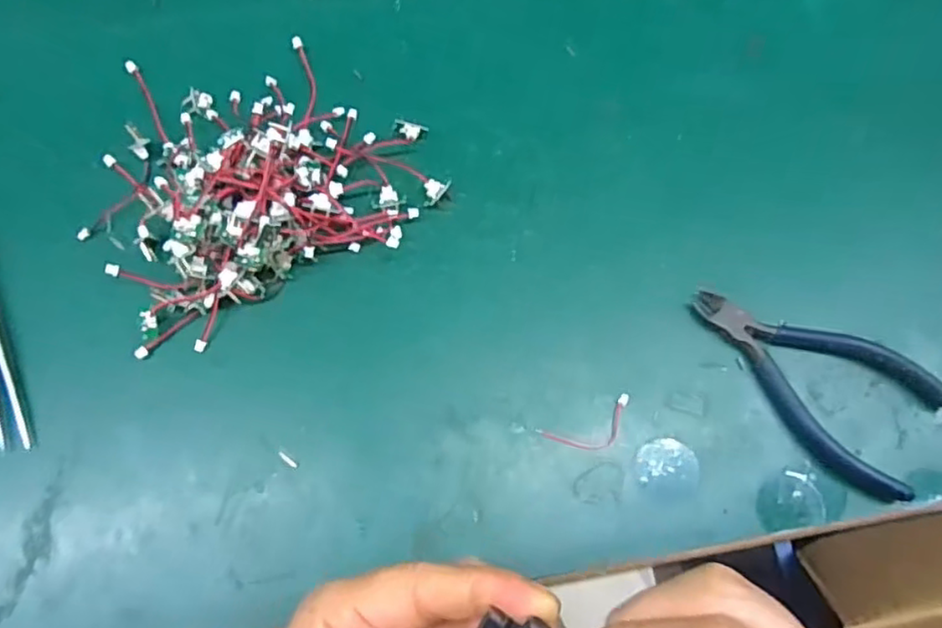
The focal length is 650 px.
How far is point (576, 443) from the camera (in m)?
0.28
